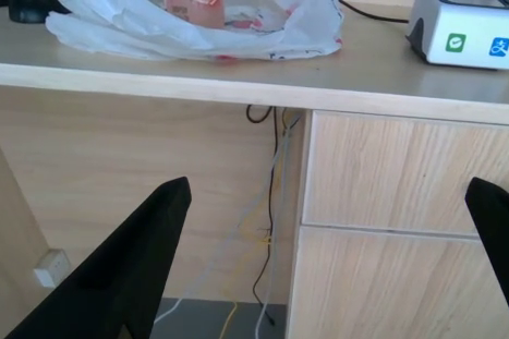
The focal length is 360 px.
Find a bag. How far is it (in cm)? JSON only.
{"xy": [308, 20], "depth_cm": 33.6}
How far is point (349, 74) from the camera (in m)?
0.322
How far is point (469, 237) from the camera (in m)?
0.396
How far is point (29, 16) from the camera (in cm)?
39.5
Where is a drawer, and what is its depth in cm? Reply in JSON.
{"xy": [394, 169], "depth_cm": 34.0}
